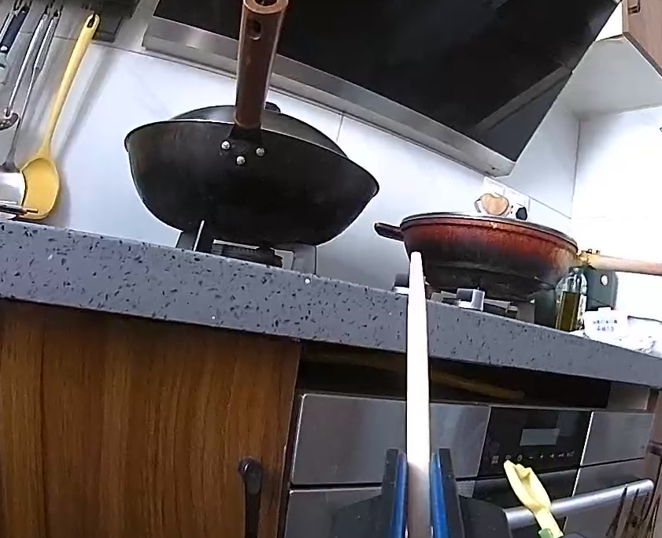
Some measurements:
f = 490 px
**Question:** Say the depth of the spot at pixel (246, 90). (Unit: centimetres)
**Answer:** 41.3 centimetres

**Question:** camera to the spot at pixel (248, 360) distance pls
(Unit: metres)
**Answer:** 0.336 metres

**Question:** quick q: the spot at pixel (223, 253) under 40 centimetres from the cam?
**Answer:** no

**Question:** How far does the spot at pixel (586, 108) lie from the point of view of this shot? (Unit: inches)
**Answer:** 52.1 inches

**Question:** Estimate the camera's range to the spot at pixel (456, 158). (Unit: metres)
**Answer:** 1.150 metres

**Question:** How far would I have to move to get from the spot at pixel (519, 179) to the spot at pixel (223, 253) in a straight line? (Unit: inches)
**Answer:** 37.4 inches

